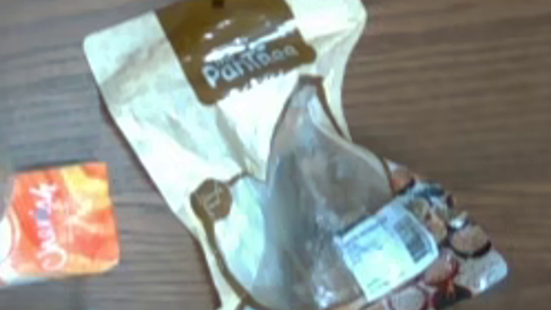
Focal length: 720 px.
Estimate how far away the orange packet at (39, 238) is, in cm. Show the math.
True size ≈ 5.2 cm
Opposite edges: (29, 171), (45, 278)
Size in pixels = sqrt((45 - 29)^2 + (278 - 171)^2) = 108 px
Depth = focal length * true size / size in pixels = 720 * 5.2 / 108 = 34.7 cm
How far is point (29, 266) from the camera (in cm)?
34.0
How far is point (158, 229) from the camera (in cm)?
38.8
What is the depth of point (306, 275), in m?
0.401
